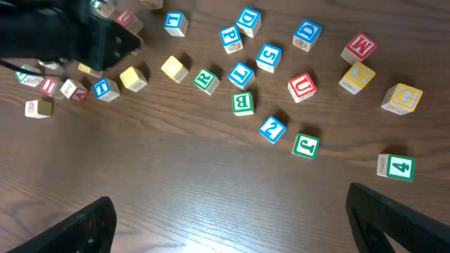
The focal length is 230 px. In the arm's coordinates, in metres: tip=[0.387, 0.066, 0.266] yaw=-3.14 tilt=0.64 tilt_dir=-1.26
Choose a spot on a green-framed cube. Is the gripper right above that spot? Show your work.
Green-framed cube: pixel (305, 148)
Going straight down, the gripper lands at: (262, 178)
Gap right in the picture ≈ 0.062 m
Gap up in the picture ≈ 0.044 m
Picture right, in the arm's axes = (cos(yaw), sin(yaw)) = (cos(-3.14), sin(-3.14)) = (-1.000, -0.002)
Picture up, in the arm's axes = (-sin(yaw), cos(yaw)) = (0.002, -1.000)
Move = gap right × picture right + gap up × picture up = 0.062 × (-1.000, -0.002) + 0.044 × (0.002, -1.000) = (-0.062, -0.044) m
New position = tip + move = (0.387, 0.066) + (-0.062, -0.044) = (0.325, 0.022) m
Distance to move = √((-0.062)² + (-0.044)²) = 0.076 m
Lined up (within 0.02 m)? 0.076 ≥ 0.02, so no
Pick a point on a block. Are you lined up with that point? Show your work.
Block: pixel (402, 98)
Going straight down, the gripper lands at: (262, 178)
Gap right in the picture ≈ 0.187 m
Gap up in the picture ≈ 0.109 m
Picture right, in the arm's axes = (cos(yaw), sin(yaw)) = (cos(-3.14), sin(-3.14)) = (-1.000, -0.002)
Picture up, in the arm's axes = (-sin(yaw), cos(yaw)) = (0.002, -1.000)
Move = gap right × picture right + gap up × picture up = 0.187 × (-1.000, -0.002) + 0.109 × (0.002, -1.000) = (-0.187, -0.109) m
New position = tip + move = (0.387, 0.066) + (-0.187, -0.109) = (0.200, -0.043) m
Distance to move = √((-0.187)² + (-0.109)²) = 0.216 m
Lined up (within 0.02 m)? 0.216 ≥ 0.02, so no
